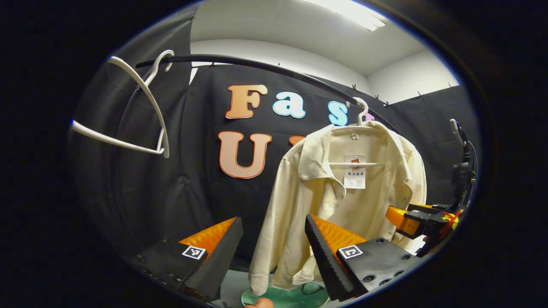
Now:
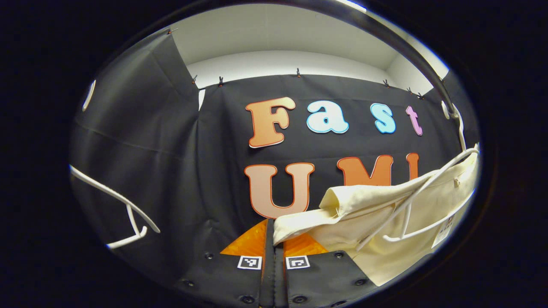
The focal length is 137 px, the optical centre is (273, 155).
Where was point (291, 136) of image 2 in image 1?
[259, 114]
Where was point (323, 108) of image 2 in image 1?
[288, 98]
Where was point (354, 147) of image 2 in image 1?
[306, 130]
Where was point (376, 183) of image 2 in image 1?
hidden
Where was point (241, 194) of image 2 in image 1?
[212, 155]
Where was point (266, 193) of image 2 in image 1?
[233, 154]
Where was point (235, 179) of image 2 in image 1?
[208, 143]
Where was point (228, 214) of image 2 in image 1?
[199, 171]
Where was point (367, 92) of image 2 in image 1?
[330, 92]
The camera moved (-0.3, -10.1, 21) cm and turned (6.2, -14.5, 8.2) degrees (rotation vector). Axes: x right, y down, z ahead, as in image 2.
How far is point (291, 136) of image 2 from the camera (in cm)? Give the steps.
Same point in image 1: (259, 114)
Lens distortion: too large to triangulate
Depth ≈ 67.0 cm
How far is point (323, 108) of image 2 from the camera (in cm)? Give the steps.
Same point in image 1: (288, 98)
Lens distortion: too large to triangulate
Depth ≈ 72.4 cm
